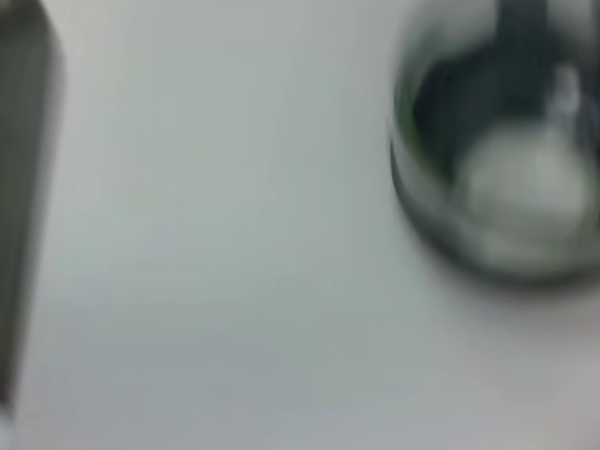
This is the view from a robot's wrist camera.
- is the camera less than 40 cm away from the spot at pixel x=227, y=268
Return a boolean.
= True
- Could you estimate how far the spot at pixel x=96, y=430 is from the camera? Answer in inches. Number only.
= 10.6
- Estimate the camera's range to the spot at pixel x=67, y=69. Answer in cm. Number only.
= 31.2
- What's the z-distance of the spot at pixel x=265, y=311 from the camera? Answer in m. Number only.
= 0.279
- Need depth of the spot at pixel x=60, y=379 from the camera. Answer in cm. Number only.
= 27.6
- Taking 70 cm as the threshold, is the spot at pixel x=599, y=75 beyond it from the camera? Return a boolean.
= False
